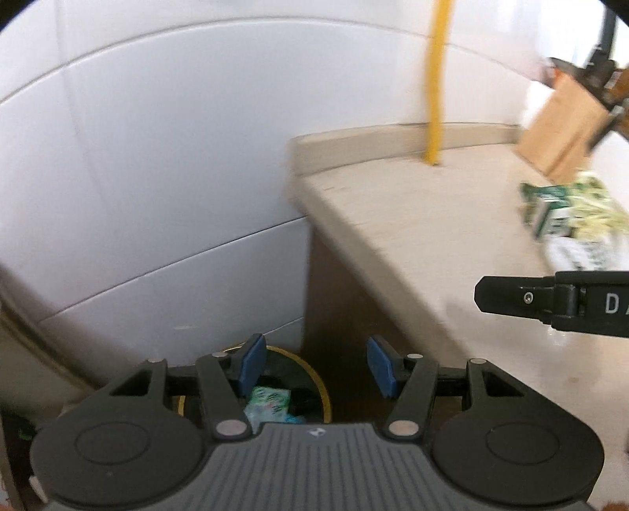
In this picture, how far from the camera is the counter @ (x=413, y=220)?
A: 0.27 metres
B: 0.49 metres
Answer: A
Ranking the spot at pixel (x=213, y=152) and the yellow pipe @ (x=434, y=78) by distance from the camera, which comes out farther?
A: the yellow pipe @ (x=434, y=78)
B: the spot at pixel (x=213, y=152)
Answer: A
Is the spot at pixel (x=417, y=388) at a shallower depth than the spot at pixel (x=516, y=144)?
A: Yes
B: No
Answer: A
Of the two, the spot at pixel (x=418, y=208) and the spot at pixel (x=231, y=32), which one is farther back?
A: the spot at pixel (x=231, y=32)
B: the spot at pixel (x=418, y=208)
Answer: B
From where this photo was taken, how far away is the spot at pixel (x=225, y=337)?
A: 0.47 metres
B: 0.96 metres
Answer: A
